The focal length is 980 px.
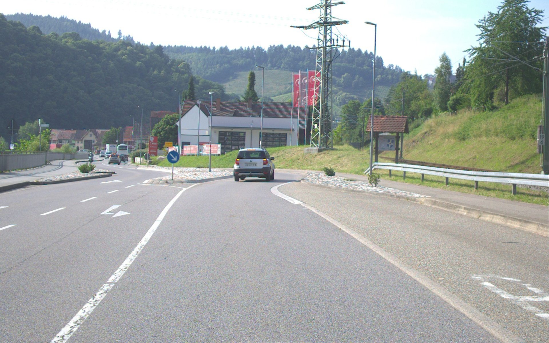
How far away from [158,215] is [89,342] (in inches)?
537

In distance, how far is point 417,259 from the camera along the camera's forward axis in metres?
13.2

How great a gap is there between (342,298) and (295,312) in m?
1.00

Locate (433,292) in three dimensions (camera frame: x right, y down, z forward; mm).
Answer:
(1713, 1319, 10461)

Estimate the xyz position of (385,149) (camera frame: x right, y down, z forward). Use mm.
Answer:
(6630, -1076, 57643)

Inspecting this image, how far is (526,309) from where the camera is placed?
9151mm

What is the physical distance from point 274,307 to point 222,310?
0.53 meters

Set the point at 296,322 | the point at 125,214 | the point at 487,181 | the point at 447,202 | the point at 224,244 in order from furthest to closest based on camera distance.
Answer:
the point at 487,181 → the point at 447,202 → the point at 125,214 → the point at 224,244 → the point at 296,322

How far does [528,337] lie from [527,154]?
6745 cm

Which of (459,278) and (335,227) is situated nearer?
(459,278)

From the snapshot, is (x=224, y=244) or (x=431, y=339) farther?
(x=224, y=244)

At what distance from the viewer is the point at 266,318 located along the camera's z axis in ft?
29.0

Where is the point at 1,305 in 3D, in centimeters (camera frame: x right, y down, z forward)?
(-262, 132, 947)

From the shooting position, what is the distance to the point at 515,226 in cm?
1855

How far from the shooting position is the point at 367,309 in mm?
9305

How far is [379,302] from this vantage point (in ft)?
31.9

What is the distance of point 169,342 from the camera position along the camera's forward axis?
25.5 ft

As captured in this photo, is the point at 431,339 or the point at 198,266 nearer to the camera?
the point at 431,339

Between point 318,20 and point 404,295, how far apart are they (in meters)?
69.5

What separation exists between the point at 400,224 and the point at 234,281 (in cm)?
824

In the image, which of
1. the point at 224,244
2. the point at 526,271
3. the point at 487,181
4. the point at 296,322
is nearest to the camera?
the point at 296,322

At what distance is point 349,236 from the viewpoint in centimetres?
1661

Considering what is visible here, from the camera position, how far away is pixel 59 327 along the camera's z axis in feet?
27.4
